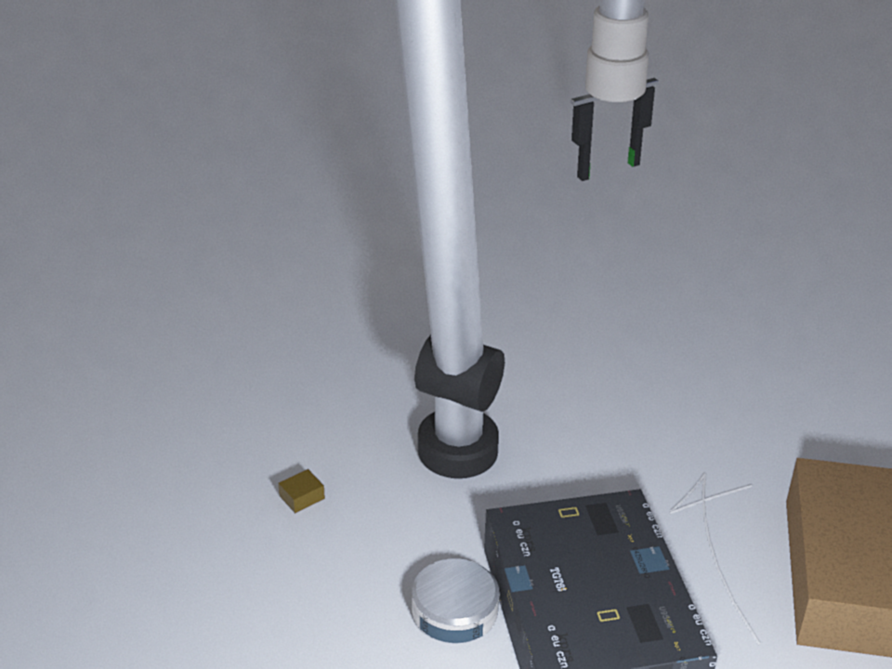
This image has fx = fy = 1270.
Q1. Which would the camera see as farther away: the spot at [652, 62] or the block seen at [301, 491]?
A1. It would be the spot at [652, 62].

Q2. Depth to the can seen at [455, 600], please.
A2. It's 1.22 m away.

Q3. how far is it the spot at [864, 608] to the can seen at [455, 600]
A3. Estimated: 0.38 m.

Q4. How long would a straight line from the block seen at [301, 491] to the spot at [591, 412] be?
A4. roughly 0.36 m

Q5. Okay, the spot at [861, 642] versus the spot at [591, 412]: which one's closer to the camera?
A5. The spot at [861, 642] is closer to the camera.

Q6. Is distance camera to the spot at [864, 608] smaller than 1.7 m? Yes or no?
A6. Yes.

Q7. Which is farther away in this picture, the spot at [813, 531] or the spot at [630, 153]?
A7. Farther: the spot at [630, 153]

